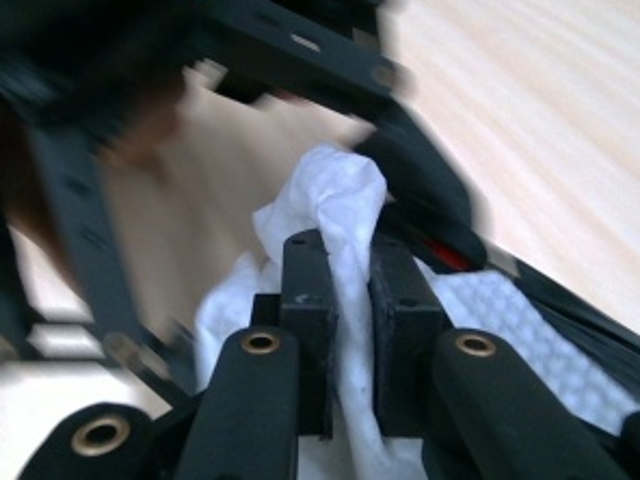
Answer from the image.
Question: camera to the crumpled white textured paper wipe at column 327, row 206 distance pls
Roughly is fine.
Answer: Looks like 0.09m.

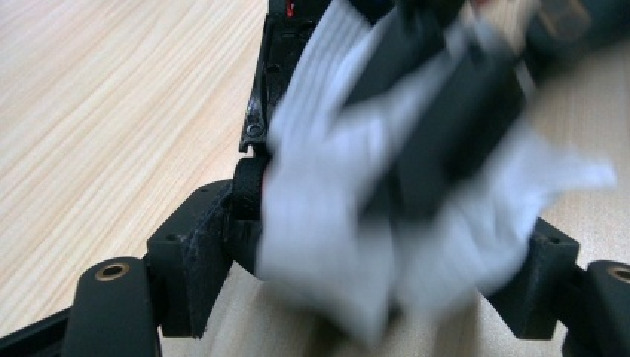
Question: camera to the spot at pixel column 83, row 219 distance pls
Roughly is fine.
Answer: Looks like 0.14m.

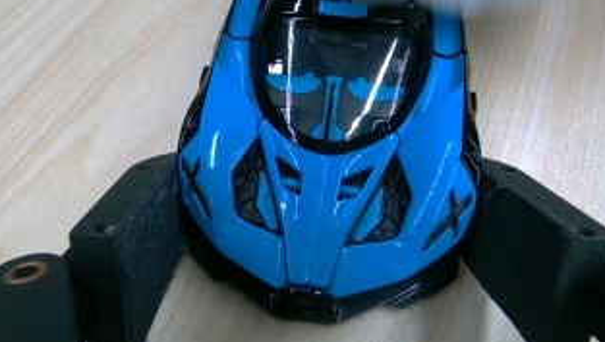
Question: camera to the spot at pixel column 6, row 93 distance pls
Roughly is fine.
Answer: Looks like 0.13m.

